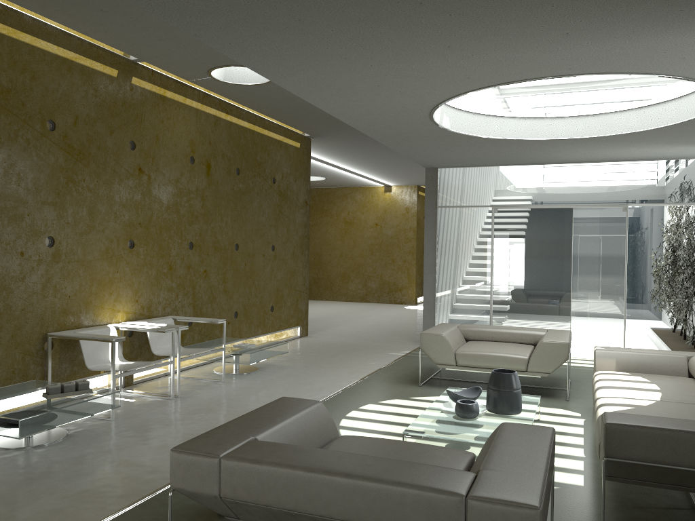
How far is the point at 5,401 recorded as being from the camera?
4.26 meters

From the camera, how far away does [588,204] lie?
8.21m

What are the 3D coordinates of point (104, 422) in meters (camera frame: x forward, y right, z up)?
(4.82, -1.95, -1.30)

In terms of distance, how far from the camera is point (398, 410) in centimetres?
534

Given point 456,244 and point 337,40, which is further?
point 456,244

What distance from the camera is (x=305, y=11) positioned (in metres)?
3.26

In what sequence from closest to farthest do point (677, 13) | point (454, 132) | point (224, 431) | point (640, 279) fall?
point (224, 431), point (677, 13), point (454, 132), point (640, 279)

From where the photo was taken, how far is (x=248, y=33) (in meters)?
3.61

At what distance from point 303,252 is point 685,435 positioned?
24.4 ft

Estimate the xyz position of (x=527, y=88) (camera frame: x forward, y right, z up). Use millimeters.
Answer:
(5674, 1699, 1622)

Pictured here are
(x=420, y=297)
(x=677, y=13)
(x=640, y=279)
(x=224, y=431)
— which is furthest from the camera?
(x=420, y=297)

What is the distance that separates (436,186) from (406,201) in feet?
24.9

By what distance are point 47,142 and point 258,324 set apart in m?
4.12

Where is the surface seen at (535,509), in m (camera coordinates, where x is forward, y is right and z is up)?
(1.97, 0.61, -0.81)

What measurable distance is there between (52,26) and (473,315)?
6.38 metres

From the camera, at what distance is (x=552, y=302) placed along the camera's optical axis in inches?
331

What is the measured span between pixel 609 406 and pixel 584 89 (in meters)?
3.16

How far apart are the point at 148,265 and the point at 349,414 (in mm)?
2731

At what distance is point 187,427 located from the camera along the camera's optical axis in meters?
4.75

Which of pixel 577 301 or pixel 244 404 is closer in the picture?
pixel 244 404

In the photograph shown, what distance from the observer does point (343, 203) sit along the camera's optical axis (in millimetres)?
17280

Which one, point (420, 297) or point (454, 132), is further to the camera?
point (420, 297)

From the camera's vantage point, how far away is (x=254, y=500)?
234cm
